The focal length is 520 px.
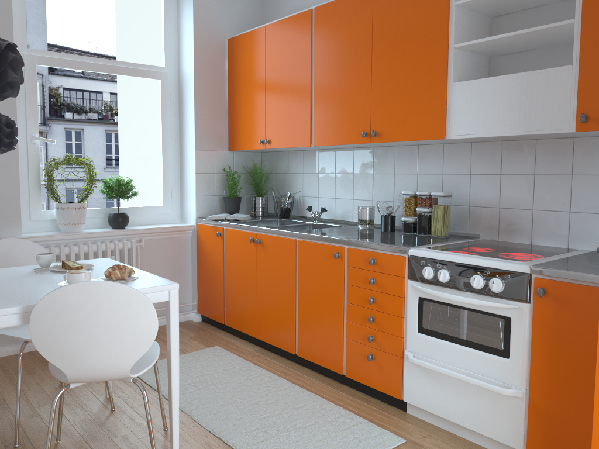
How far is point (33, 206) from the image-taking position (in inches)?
145

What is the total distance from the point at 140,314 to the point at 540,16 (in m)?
2.44

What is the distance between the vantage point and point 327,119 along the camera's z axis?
3420 millimetres

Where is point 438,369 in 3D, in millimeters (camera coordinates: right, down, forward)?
(720, 701, 2414)

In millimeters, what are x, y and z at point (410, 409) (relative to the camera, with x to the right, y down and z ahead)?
(651, 979, 2658)

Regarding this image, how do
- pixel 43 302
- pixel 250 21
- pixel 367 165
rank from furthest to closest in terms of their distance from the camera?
pixel 250 21 → pixel 367 165 → pixel 43 302

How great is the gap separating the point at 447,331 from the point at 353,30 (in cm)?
189

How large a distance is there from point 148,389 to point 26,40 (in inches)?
99.2

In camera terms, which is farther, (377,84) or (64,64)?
(64,64)

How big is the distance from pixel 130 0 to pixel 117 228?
1795 millimetres

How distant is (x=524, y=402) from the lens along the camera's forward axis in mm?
2154

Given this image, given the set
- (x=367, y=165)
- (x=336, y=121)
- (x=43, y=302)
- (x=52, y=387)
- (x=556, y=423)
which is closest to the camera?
(x=43, y=302)

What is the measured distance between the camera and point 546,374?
6.81ft

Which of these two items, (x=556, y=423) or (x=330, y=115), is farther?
(x=330, y=115)

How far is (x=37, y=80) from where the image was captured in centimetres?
366

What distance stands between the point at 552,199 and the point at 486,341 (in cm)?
90

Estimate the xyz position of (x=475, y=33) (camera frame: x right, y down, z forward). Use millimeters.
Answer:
(1031, -1002, 2795)

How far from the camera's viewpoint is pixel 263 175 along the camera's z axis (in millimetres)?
4248

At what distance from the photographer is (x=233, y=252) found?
3828 mm

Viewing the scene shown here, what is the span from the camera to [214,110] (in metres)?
4.28

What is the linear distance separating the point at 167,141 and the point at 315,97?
1426 millimetres

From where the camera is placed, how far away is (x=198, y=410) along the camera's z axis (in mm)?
2690

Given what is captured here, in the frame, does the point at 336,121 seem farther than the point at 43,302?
Yes
